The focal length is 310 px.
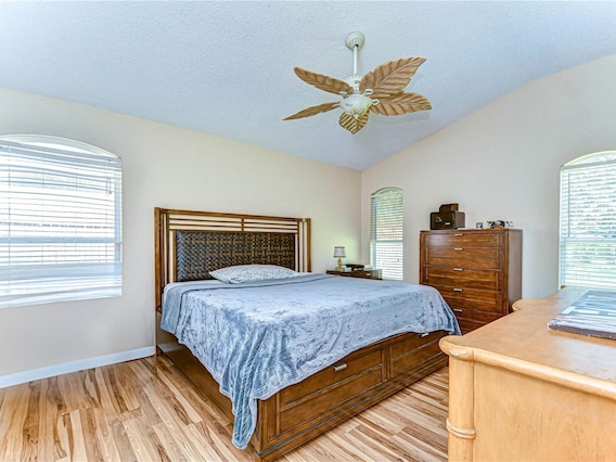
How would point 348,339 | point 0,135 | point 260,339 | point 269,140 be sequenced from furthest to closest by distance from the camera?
point 269,140
point 0,135
point 348,339
point 260,339

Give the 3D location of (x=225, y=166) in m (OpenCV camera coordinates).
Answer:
(-1.04, -0.81, 3.98)

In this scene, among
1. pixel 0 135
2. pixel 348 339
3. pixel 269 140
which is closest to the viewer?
pixel 348 339

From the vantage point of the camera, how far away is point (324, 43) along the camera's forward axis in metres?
2.56

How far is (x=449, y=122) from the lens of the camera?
4.29m

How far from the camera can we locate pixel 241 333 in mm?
1885

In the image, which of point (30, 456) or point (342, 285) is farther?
point (342, 285)

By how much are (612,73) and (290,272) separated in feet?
13.1

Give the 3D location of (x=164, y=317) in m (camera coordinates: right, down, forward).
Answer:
(-1.37, 0.82, 3.02)

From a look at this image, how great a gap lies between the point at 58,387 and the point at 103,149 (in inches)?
86.1

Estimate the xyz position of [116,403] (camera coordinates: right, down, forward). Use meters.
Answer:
(-1.44, 1.30, 2.39)

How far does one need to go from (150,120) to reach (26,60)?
1.10 metres

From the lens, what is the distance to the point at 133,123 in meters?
3.35

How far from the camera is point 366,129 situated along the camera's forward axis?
4.17 meters

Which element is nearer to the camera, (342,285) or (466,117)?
(342,285)

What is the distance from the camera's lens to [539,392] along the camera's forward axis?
758mm

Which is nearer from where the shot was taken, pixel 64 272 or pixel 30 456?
pixel 30 456

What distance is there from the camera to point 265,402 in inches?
67.6

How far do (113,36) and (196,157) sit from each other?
1.57m

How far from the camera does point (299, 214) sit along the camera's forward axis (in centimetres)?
474

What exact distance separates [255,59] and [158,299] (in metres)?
2.58

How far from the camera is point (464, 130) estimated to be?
4.25m

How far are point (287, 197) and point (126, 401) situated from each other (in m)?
3.02
